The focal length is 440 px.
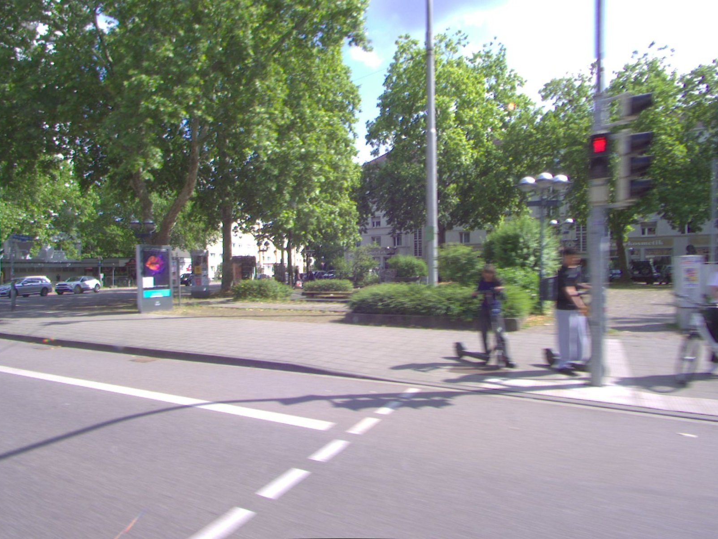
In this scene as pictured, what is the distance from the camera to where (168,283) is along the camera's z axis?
1645cm

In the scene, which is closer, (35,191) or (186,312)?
(186,312)

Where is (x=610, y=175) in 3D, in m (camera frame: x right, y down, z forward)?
(3.10, -1.11, 5.59)

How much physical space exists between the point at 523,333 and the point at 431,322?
2.17 meters

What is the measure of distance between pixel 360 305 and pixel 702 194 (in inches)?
1118

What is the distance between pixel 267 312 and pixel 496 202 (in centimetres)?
3213

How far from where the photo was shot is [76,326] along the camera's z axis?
492 inches

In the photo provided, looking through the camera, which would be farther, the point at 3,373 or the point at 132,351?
the point at 132,351

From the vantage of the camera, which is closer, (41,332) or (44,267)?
(41,332)

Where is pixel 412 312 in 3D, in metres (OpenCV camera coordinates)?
(1.38, 1.08, 11.48)

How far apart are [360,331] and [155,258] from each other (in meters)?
9.38

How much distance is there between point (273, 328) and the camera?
11.5 m

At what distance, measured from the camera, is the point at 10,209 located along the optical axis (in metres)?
41.4

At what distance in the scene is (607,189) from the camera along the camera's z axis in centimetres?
573

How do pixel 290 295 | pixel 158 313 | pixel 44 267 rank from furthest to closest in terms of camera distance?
pixel 44 267
pixel 290 295
pixel 158 313

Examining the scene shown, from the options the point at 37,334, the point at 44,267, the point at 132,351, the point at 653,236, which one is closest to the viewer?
the point at 132,351

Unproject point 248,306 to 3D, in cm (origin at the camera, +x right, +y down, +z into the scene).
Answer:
(-462, 148, 1817)

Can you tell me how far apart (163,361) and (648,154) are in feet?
27.7

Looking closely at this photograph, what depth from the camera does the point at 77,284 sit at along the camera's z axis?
3703 cm

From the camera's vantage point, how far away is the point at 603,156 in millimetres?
5626

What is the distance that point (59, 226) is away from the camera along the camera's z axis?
55598 millimetres

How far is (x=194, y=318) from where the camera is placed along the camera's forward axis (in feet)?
45.1

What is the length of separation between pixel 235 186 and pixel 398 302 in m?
23.2
